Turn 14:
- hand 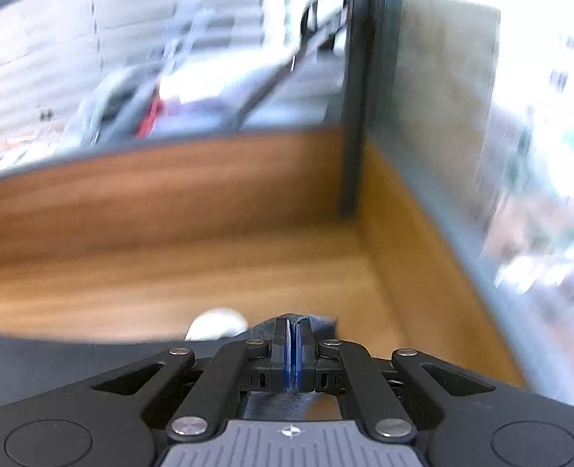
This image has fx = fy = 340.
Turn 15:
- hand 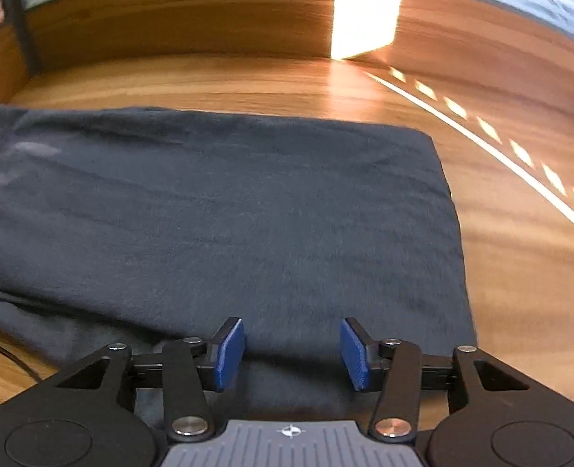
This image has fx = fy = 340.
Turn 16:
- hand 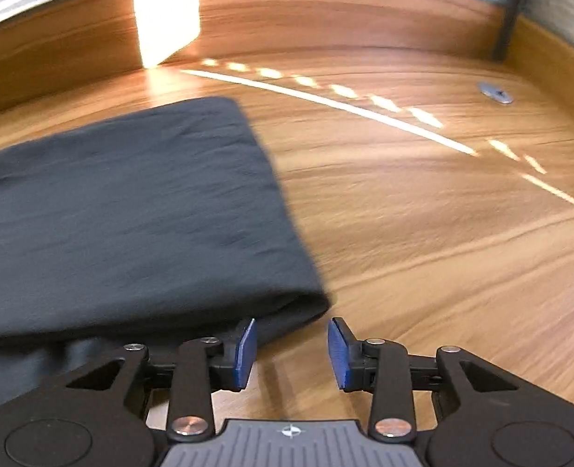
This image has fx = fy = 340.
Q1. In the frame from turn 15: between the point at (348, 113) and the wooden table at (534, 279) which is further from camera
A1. The point at (348, 113).

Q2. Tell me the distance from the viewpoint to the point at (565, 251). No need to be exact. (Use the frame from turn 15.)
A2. Approx. 10 inches.

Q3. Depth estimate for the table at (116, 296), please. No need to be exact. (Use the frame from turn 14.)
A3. Approx. 13 inches.

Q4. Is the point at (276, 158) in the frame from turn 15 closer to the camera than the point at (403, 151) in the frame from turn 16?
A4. Yes.

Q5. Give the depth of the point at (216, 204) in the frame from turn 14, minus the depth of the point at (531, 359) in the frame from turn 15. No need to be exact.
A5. 8 inches.

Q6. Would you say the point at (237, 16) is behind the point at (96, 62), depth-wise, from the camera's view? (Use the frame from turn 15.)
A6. No.

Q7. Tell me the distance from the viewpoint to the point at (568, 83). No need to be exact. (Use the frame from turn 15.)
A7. Approx. 14 inches.

